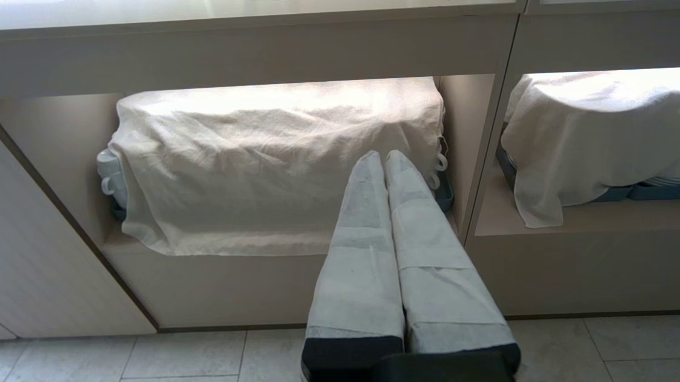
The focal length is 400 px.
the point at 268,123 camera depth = 86.8 cm.
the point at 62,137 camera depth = 78.2 cm.
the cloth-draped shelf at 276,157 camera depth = 84.4 cm.
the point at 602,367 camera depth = 103.2 cm.
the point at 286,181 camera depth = 85.6 cm.
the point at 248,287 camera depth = 99.9 cm.
